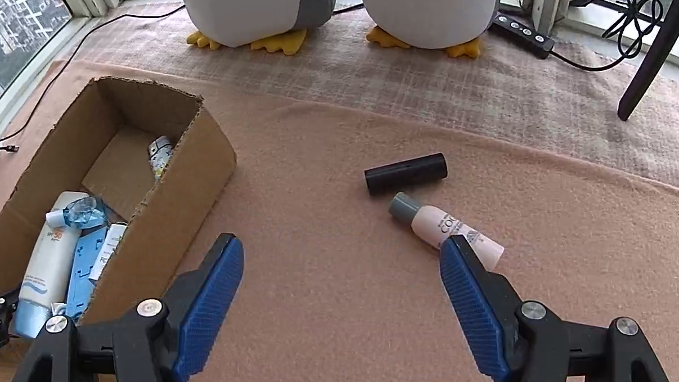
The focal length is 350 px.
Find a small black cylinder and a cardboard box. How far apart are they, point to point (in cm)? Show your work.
Small black cylinder: pixel (424, 170), depth ≈ 21.1 cm
Cardboard box: pixel (96, 149), depth ≈ 27.5 cm
Offset in the image plane ≈ 28.8 cm
Depth offset = 27.5 − 21.1 = 6.4 cm
Distance = √(offset in the image plane² + depth offset²) = √(28.8² + 6.4²) = 29.5 cm
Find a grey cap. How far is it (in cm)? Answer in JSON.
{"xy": [402, 208], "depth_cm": 19.7}
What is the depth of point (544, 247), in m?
0.180
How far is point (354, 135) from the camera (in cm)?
25.2
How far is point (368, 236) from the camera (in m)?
0.205
